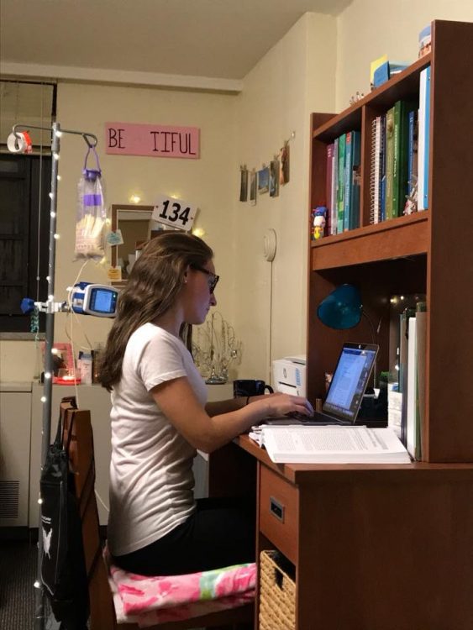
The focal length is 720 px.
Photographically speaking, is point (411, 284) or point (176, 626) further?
point (411, 284)

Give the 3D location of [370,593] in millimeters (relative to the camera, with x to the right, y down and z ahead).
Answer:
(257, 532, 1371)

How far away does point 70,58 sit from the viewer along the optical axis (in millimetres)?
3760

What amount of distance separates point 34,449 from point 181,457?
6.64 ft

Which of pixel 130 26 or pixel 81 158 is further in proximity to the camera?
pixel 81 158

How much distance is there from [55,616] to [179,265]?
86 cm

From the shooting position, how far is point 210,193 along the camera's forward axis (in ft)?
13.6

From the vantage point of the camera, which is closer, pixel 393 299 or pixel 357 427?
pixel 357 427

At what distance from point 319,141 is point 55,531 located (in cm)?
130

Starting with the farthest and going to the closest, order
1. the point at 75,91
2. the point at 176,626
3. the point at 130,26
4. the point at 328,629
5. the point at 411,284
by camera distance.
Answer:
the point at 75,91 → the point at 130,26 → the point at 411,284 → the point at 176,626 → the point at 328,629

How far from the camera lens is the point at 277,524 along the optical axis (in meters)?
1.50

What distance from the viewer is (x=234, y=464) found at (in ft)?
7.35

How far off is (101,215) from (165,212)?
152 centimetres

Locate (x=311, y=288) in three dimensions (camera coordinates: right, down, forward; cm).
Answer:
(22, -8, 211)

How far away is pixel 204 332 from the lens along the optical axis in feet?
13.4

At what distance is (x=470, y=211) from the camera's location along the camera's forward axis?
1426mm

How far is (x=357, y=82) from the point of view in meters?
2.97

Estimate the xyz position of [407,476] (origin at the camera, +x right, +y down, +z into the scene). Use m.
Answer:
(0.33, 0.31, 1.37)

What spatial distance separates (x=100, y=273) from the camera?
3961 mm

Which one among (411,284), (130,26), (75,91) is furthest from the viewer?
(75,91)

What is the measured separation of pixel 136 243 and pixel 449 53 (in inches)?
107

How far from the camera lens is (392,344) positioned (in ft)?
6.90

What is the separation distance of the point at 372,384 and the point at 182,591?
2.79 feet
